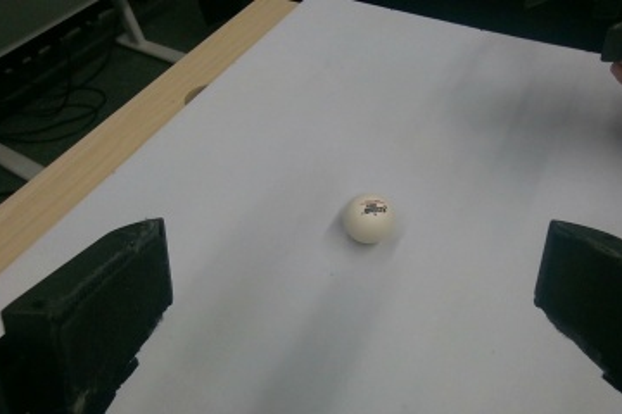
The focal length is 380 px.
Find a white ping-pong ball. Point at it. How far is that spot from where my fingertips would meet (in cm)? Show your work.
Where the fingertips would meet: at (351, 232), depth ≈ 11.4 cm
White ping-pong ball: at (368, 211), depth ≈ 28.6 cm
Forward = object depth - fingertip depth = 28.6 - 11.4 = 17.2 cm
Right of the fingertips ≈ 2.8 cm
Down from the fingertips ≈ -0.4 cm
Straight-line distance = √(forward² + right² + down²) = √(17.2² + 2.8² + (-0.4)²) = 17.4 cm
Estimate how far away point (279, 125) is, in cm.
40.2
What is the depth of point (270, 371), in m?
0.262
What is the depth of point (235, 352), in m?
0.270
